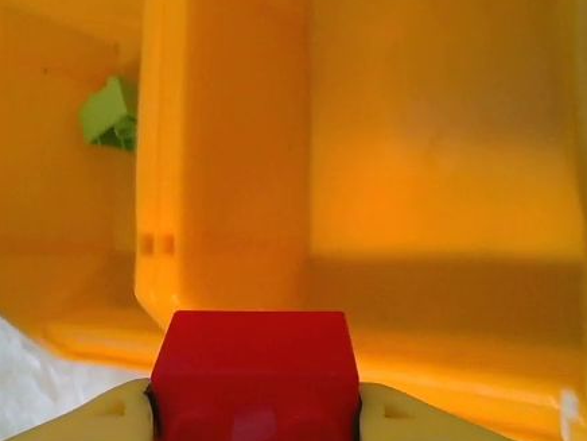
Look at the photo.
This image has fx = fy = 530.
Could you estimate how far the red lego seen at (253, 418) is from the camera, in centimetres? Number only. 7.7
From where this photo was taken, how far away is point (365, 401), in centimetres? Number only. 8.3
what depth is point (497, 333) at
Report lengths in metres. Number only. 0.182
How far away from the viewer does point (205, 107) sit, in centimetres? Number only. 16.5
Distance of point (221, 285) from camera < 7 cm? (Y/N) N
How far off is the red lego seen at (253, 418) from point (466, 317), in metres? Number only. 0.129
